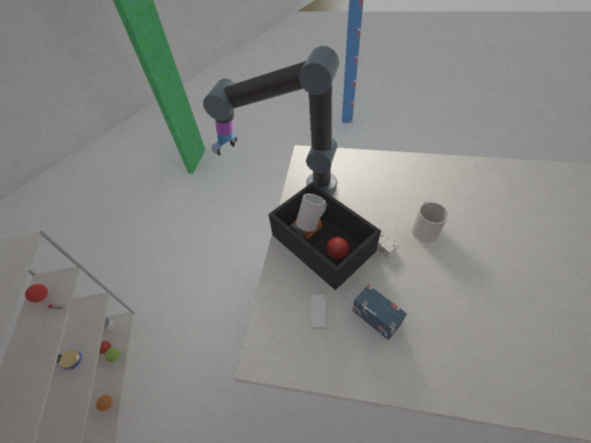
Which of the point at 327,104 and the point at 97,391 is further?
the point at 97,391

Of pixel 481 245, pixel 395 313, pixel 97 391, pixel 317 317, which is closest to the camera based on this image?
pixel 395 313

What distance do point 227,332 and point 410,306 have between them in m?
1.22

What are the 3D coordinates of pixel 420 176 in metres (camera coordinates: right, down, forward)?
(0.493, -0.176, 1.287)

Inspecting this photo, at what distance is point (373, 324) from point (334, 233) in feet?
1.13

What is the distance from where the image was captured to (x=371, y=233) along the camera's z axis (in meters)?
1.02

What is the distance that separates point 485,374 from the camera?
84.4 cm

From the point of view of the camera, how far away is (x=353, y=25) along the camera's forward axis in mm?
2346

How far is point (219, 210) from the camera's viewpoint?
7.997ft

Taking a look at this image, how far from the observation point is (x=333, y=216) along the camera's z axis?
113.8 centimetres

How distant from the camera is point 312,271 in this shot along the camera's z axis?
105.7 centimetres

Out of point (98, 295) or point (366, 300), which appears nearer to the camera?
point (366, 300)

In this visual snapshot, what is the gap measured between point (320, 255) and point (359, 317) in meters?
0.21

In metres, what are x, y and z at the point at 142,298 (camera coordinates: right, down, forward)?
(-0.950, 0.479, 2.032)

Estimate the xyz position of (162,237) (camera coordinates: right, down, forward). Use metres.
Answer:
(-0.938, 0.114, 2.315)

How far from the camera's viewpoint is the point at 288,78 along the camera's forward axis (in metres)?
0.92

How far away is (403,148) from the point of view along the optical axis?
274.5 cm

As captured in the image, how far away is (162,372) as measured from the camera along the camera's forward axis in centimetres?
175.6

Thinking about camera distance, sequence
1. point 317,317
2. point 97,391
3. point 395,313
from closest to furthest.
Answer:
point 395,313 → point 317,317 → point 97,391

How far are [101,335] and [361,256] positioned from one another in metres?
1.39

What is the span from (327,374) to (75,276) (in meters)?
1.28

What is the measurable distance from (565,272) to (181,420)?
5.670 feet

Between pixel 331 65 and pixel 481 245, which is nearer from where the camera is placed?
pixel 331 65
